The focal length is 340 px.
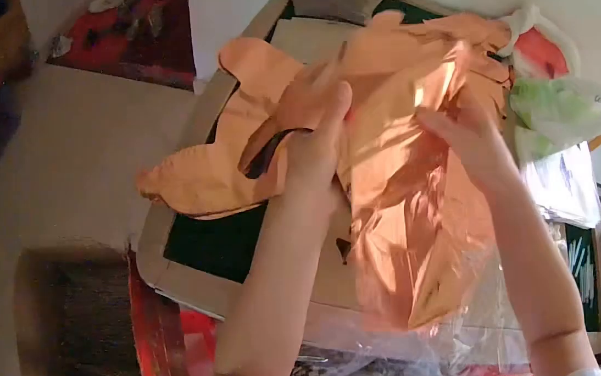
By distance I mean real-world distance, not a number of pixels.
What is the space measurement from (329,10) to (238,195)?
0.50 m

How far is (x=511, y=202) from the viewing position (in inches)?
11.19

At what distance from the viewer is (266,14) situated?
723 mm

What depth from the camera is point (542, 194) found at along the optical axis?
1.848 ft

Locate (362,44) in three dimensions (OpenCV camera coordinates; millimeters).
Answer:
(60, -152, 332)

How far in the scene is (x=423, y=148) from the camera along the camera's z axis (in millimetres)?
327

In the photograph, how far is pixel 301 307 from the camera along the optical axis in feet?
1.03

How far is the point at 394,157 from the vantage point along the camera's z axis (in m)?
0.31

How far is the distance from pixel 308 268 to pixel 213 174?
28.2 cm

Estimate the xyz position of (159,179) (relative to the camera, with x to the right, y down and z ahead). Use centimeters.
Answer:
(-23.0, -1.2, 51.0)

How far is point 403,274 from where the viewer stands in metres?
0.36

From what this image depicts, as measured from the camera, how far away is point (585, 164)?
25.45 inches

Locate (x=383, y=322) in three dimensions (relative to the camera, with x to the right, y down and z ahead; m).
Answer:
(0.091, 0.162, 0.373)

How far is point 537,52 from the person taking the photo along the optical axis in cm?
74.9
